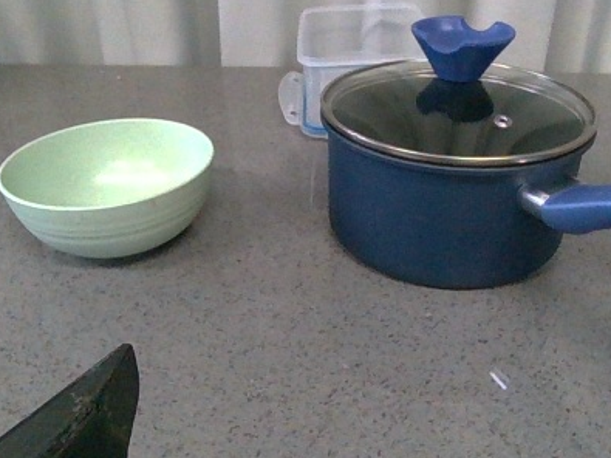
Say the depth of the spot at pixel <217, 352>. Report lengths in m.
0.324
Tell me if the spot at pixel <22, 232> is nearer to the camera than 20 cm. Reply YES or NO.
NO
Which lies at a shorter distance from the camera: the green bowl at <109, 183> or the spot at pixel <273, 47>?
green bowl at <109, 183>
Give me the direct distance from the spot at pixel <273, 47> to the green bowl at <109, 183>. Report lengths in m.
0.359
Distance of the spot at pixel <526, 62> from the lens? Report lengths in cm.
73.2
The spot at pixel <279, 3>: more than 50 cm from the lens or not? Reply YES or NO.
YES
